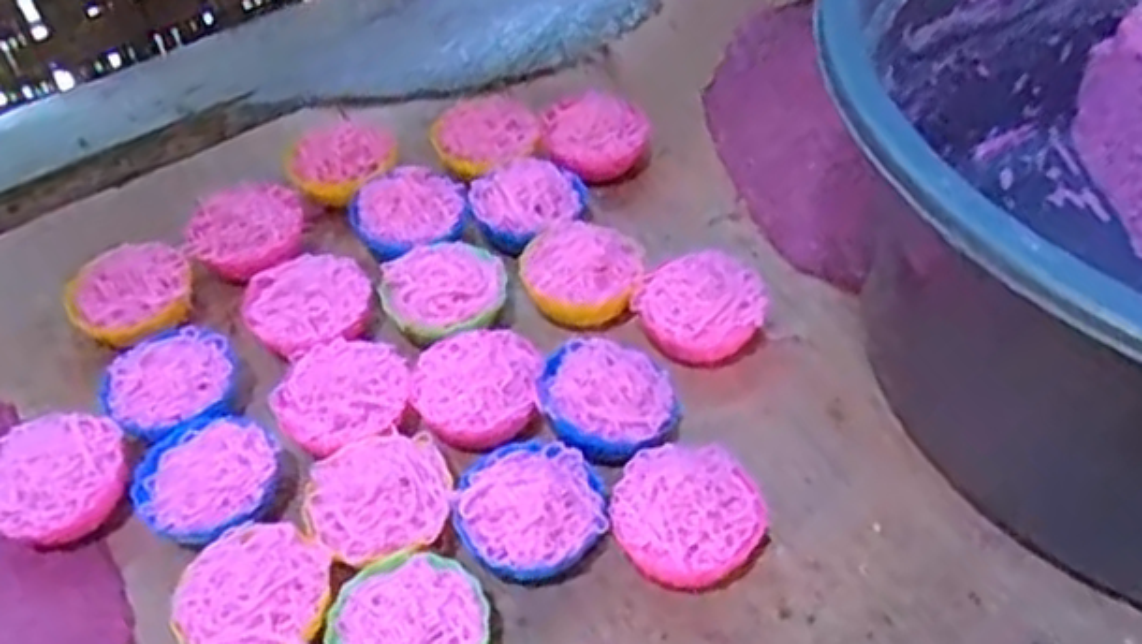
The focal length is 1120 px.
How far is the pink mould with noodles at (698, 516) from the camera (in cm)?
46.7
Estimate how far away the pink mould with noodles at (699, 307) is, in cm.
55.4
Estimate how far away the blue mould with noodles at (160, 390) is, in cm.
53.3
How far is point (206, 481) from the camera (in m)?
0.478
